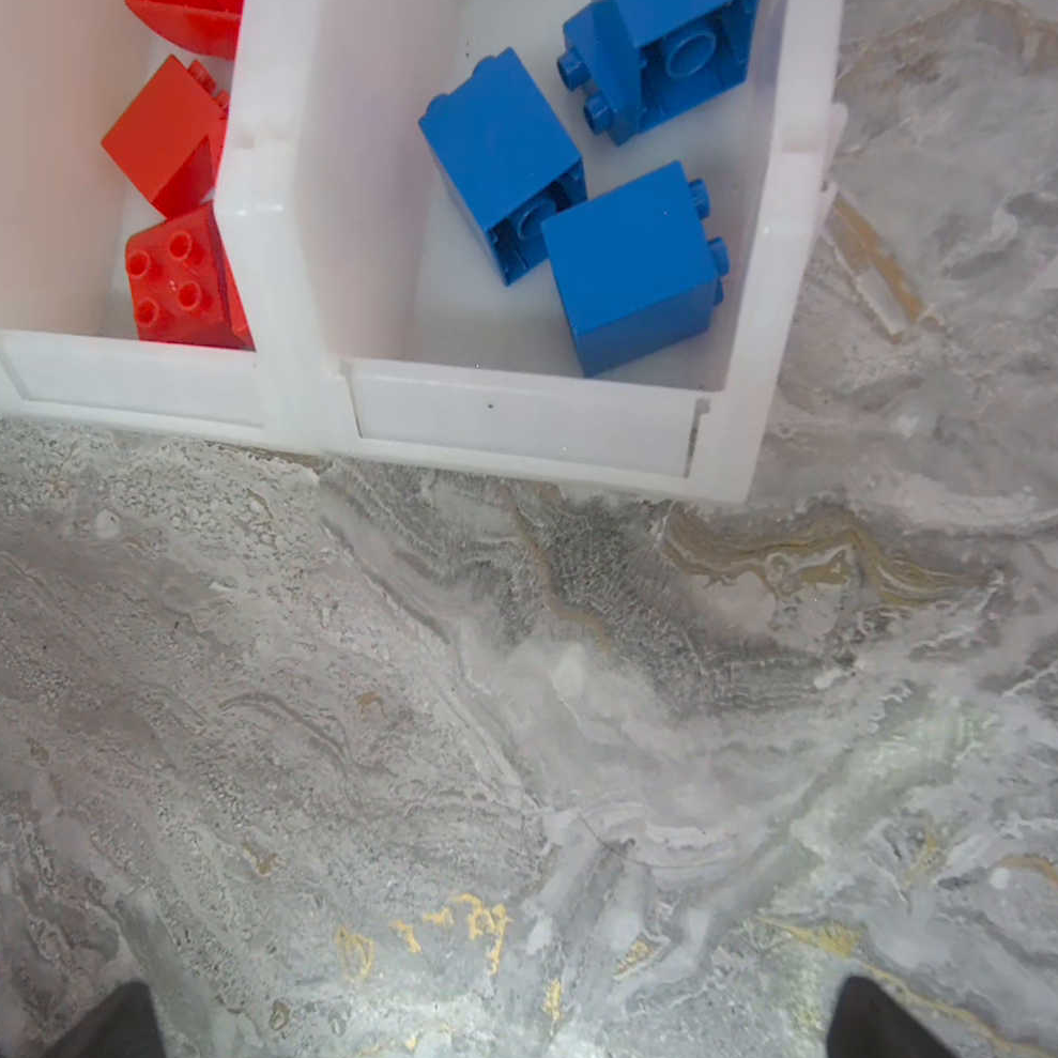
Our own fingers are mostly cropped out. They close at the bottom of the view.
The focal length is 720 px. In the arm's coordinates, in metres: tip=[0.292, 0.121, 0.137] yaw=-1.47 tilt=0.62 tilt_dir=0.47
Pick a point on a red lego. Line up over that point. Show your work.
Red lego: pixel (165, 142)
Going straight down, the gripper lands at: (586, 837)
Offset right in the image ≈ -0.136 m
Offset up in the image ≈ 0.214 m
Image right, in the arm's axes = (cos(yaw), sin(yaw)) = (cos(-1.47), sin(-1.47)) = (0.101, -0.995)
Image up, in the arm's axes = (-sin(yaw), cos(yaw)) = (0.995, 0.101)
Move = offset right · image right + offset up · image up = -0.136 · (0.101, -0.995) + 0.214 · (0.995, 0.101) = (0.199, 0.157) m
Target = tip + move = (0.292, 0.121) + (0.199, 0.157) = (0.491, 0.278) m
Length of the move = √(0.199² + 0.157²) = 0.253 m
Lined up already (within 0.02 m)? 0.253 ≥ 0.02, so no
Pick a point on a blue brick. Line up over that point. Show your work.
Blue brick: pixel (500, 142)
Going straight down, the gripper lands at: (586, 837)
Offset right in the image ≈ -0.016 m
Offset up in the image ≈ 0.180 m
Image right, in the arm's axes = (cos(yaw), sin(yaw)) = (cos(-1.47), sin(-1.47)) = (0.101, -0.995)
Image up, in the arm's axes = (-sin(yaw), cos(yaw)) = (0.995, 0.101)
Move = offset right · image right + offset up · image up = -0.016 · (0.101, -0.995) + 0.180 · (0.995, 0.101) = (0.177, 0.034) m
Target = tip + move = (0.292, 0.121) + (0.177, 0.034) = (0.469, 0.155) m
Length of the move = √(0.177² + 0.034²) = 0.180 m
Lined up already (within 0.02 m)? 0.180 ≥ 0.02, so no
